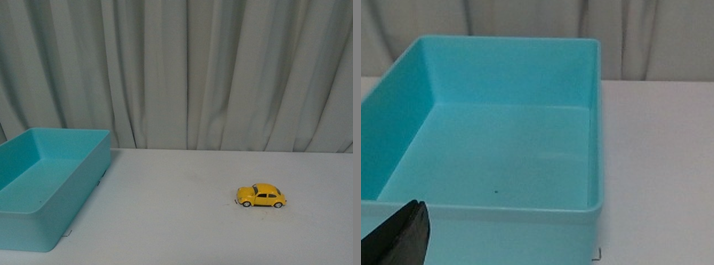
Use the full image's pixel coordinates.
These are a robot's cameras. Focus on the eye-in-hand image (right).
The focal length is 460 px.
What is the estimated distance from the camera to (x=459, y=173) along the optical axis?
50.7 centimetres

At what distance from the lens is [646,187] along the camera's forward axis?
0.487 meters

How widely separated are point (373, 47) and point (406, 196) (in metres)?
0.276

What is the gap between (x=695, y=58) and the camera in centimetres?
63.5

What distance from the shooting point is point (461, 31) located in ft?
2.045

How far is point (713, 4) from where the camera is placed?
58.9 cm

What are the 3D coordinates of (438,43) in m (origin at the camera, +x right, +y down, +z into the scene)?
(-0.126, -0.114, 0.583)

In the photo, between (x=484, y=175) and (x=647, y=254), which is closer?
(x=647, y=254)

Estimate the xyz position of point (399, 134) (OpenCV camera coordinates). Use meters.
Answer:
(-0.155, 0.001, 0.523)

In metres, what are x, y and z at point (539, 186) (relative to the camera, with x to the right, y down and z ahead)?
(0.003, 0.056, 0.484)

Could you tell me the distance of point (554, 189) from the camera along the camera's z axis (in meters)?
0.479

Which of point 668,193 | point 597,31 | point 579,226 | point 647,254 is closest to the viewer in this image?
point 579,226

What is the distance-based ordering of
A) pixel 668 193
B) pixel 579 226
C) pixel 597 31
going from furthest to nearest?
pixel 597 31 > pixel 668 193 > pixel 579 226

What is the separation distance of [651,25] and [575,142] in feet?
0.682

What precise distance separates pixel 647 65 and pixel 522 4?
20.2 cm

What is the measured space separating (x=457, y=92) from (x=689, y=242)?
1.162 ft

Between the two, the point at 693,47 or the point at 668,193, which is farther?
the point at 693,47

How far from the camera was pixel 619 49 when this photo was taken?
62.8cm

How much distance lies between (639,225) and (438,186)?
21.2cm

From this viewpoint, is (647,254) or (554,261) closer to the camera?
(554,261)

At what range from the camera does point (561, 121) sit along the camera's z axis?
594 millimetres

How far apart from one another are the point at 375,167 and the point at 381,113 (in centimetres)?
5.5

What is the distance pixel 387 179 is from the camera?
0.493m
